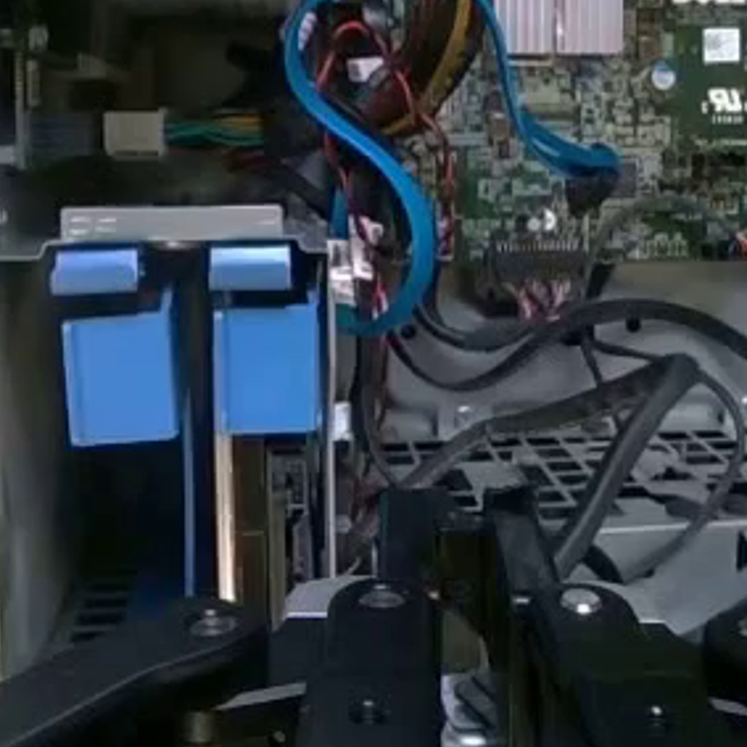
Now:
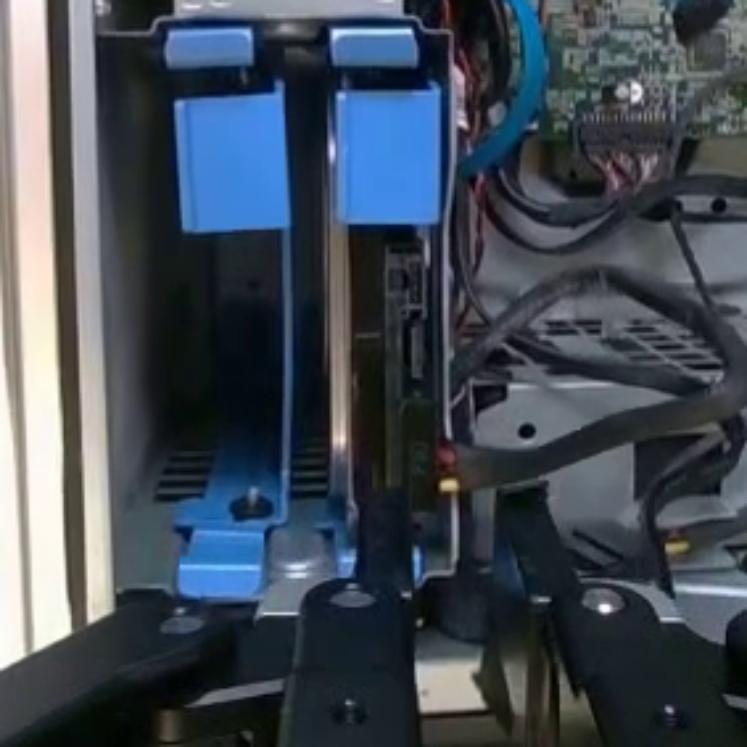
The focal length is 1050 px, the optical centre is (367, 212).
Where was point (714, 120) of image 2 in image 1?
[625, 246]
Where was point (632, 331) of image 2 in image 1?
[542, 455]
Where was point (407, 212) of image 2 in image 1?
[286, 421]
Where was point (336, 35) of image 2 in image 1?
[215, 258]
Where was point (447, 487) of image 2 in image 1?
hidden
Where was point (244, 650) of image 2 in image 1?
on the gripper
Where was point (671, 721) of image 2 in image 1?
on the gripper
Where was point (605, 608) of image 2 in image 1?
on the gripper
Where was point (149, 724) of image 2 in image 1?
on the gripper
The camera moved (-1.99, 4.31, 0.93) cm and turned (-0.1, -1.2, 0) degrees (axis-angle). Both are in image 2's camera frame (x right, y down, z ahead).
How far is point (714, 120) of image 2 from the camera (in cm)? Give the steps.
In image 1: (625, 246)
Lens distortion: small
Corrected for the turn = (625, 246) rotated by (0.1, 1.2, 0) degrees = (648, 244)
Disparity in y = 244 − 120 = 124 px
Pixels from centre = 244 − 212 = 32 px
Depth = (focal length × move down − pixels from centre × move ahead) / disparity = (1050 × 4.31 − 32 × 0.93) / 124 = (4525.5 − 29.76) / 124 = 4495.74 / 124 = 36.3 cm
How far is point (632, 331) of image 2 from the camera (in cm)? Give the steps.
In image 1: (542, 455)
Lens distortion: small
Corrected for the turn = (542, 455) rotated by (0.1, 1.2, 0) degrees = (565, 454)
Disparity in y = 454 − 331 = 123 px
Pixels from centre = 454 − 212 = 242 px
Depth = (focal length × move down − pixels from centre × move ahead) / disparity = (1050 × 4.31 − 242 × 0.93) / 123 = (4525.5 − 225.06) / 123 = 4300.44 / 123 = 35.0 cm
